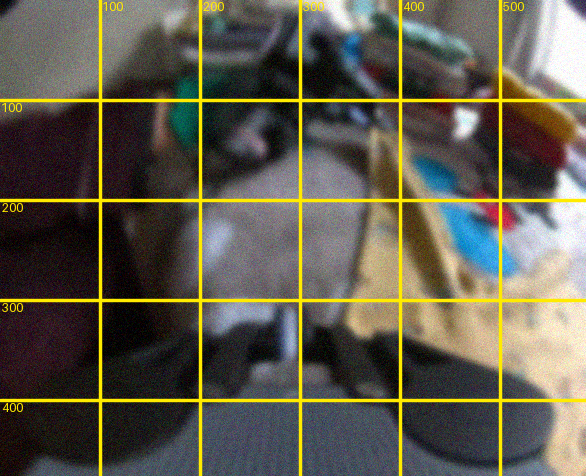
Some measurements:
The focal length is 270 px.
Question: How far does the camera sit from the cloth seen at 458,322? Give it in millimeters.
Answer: 169 mm

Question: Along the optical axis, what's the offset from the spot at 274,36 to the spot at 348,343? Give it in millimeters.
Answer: -126 mm

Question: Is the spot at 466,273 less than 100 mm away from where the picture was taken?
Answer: No

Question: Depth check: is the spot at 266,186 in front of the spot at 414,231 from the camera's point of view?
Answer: No

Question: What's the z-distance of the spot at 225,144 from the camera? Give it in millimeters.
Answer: 226 mm

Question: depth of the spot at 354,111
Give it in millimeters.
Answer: 293 mm

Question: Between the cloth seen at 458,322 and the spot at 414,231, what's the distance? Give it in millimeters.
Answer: 91 mm

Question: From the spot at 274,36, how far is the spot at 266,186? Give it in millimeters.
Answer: 156 mm

